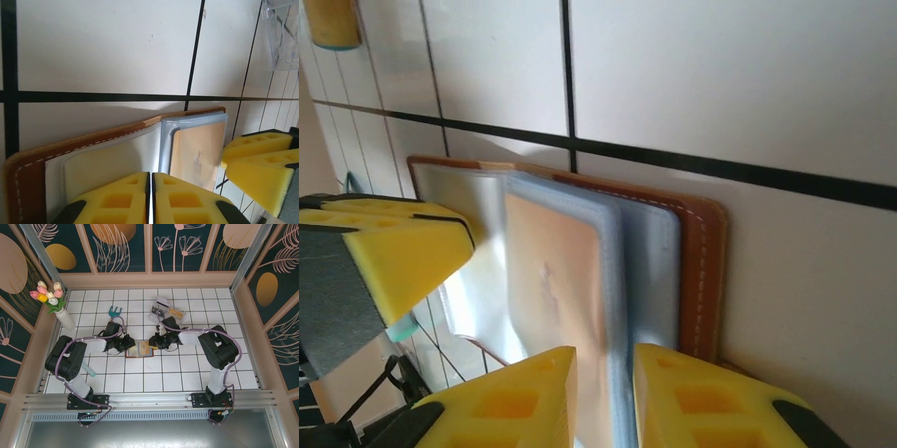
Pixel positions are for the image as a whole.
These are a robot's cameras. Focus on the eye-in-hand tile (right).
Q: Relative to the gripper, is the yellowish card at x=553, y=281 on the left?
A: Yes
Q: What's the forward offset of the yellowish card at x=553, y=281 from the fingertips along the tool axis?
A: Approximately 2.6cm
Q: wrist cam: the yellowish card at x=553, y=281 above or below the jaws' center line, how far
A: 0.7cm up
